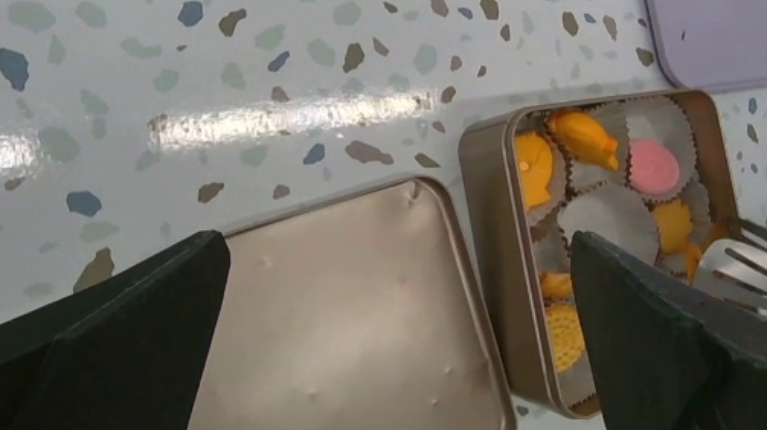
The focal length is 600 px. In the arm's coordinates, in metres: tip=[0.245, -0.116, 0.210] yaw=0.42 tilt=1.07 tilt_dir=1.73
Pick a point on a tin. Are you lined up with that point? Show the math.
Tin: pixel (484, 231)
Spot straight below the gripper: (257, 245)
Error right in the image ≈ 0.137 m
Error up in the image ≈ 0.009 m
Image right, in the arm's axes = (cos(yaw), sin(yaw)) = (cos(0.42), sin(0.42)) = (0.913, 0.408)
Image up, in the arm's axes = (-sin(yaw), cos(yaw)) = (-0.408, 0.913)
Move = error right × image right + error up × image up = 0.137 × (0.913, 0.408) + 0.009 × (-0.408, 0.913) = (0.121, 0.064) m
New position = tip + move = (0.245, -0.116) + (0.121, 0.064) = (0.366, -0.052) m
Distance to move = √(0.121² + 0.064²) = 0.137 m
Lined up (within 0.02 m)? 0.137 ≥ 0.02, so no
